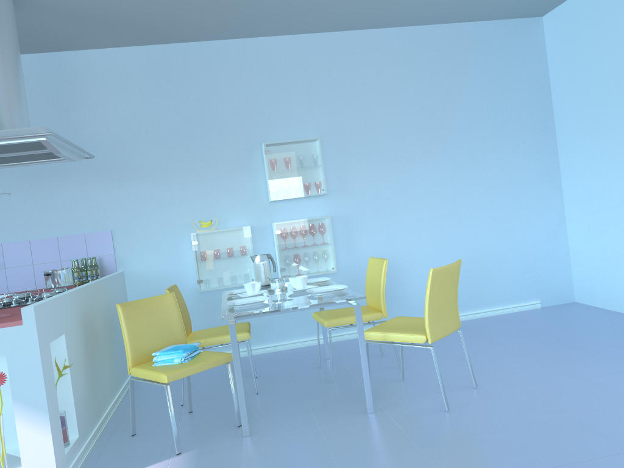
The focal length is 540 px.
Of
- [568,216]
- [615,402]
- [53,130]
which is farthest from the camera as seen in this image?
[568,216]

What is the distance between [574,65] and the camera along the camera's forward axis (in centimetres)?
433

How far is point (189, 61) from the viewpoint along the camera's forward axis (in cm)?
422

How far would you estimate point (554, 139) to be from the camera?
471 cm

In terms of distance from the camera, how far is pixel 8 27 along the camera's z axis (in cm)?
302

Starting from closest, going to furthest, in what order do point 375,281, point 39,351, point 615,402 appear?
point 39,351, point 615,402, point 375,281

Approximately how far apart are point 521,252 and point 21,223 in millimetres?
4035

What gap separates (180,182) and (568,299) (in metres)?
3.46

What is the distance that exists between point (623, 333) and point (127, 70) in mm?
4016

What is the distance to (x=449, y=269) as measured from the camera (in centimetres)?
272

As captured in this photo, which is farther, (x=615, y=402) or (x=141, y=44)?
(x=141, y=44)

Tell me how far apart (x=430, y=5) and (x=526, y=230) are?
2.03 m

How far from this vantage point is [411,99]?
4.50m

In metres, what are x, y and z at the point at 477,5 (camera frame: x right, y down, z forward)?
(1.29, -1.78, 4.22)

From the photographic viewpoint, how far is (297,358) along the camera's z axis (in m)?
4.02

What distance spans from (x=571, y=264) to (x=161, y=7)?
3.88 meters

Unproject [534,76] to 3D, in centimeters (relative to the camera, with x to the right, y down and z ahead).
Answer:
(193, -136, 467)

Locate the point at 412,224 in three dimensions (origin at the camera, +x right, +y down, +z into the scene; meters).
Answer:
(0.84, -0.08, 4.51)

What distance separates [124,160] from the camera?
4143 millimetres

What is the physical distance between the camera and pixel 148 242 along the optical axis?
4.18 meters

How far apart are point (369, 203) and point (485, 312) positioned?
1369 mm

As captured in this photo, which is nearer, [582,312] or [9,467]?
[9,467]
